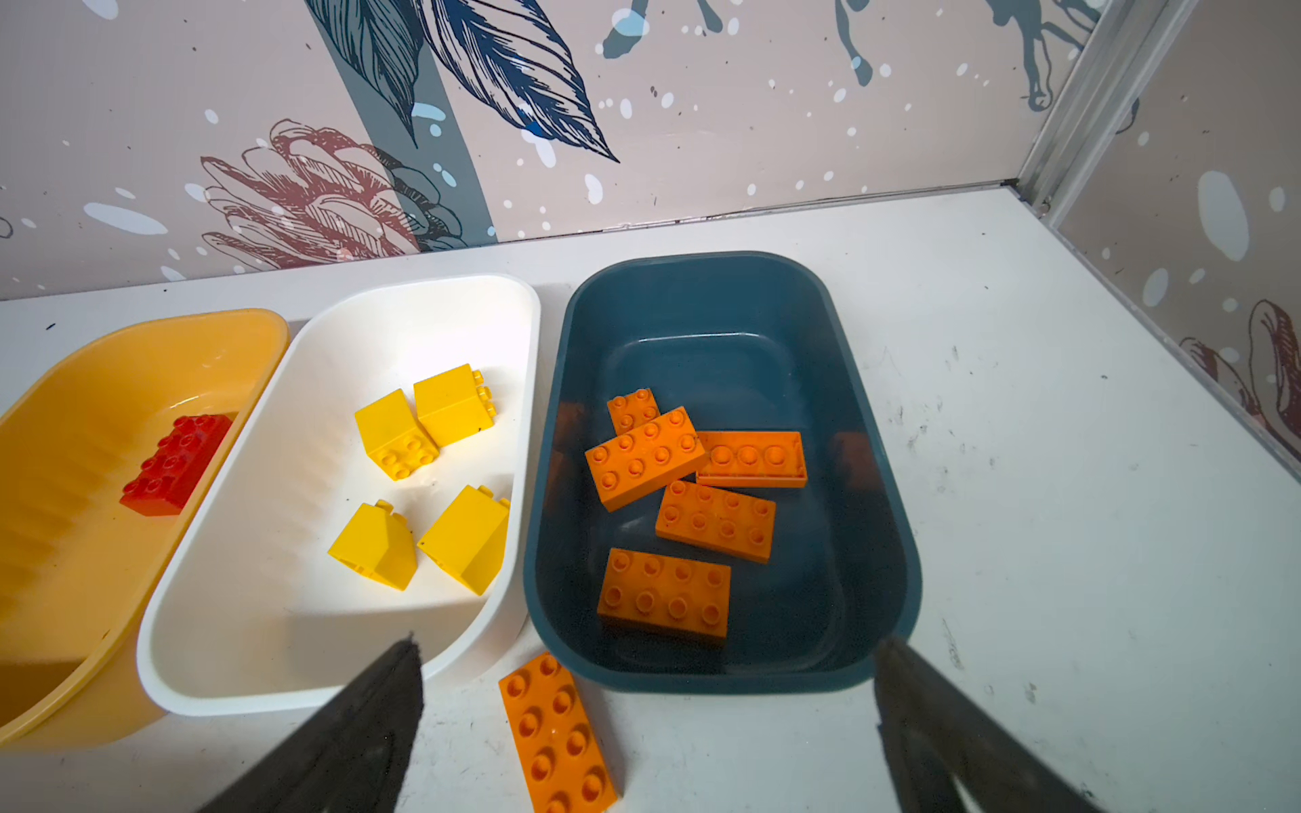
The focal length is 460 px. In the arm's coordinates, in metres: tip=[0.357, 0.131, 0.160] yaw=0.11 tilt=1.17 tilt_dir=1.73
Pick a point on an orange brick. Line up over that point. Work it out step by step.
Orange brick: pixel (557, 733)
Spot straight below the gripper: (683, 747)
Offset right in the picture ≈ -0.054 m
Offset up in the picture ≈ 0.002 m
Picture right, in the arm's axes = (cos(yaw), sin(yaw)) = (cos(0.11), sin(0.11)) = (0.994, 0.110)
Picture up, in the arm's axes = (-sin(yaw), cos(yaw)) = (-0.110, 0.994)
Move = offset right × picture right + offset up × picture up = -0.054 × (0.994, 0.110) + 0.002 × (-0.110, 0.994) = (-0.054, -0.004) m
New position = tip + move = (0.357, 0.131) + (-0.054, -0.004) = (0.303, 0.127) m
Length of the move = √((-0.054)² + (-0.004)²) = 0.054 m
Already lined up (within 0.02 m)? 0.054 ≥ 0.02, so no
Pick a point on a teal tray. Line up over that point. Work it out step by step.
Teal tray: pixel (733, 296)
Spot straight below the gripper: (683, 747)
Offset right in the picture ≈ 0.048 m
Offset up in the picture ≈ 0.242 m
Picture right, in the arm's axes = (cos(yaw), sin(yaw)) = (cos(0.11), sin(0.11)) = (0.994, 0.110)
Picture up, in the arm's axes = (-sin(yaw), cos(yaw)) = (-0.110, 0.994)
Move = offset right × picture right + offset up × picture up = 0.048 × (0.994, 0.110) + 0.242 × (-0.110, 0.994) = (0.021, 0.246) m
New position = tip + move = (0.357, 0.131) + (0.021, 0.246) = (0.378, 0.377) m
Length of the move = √(0.021² + 0.246²) = 0.247 m
Already lined up (within 0.02 m)? 0.247 ≥ 0.02, so no
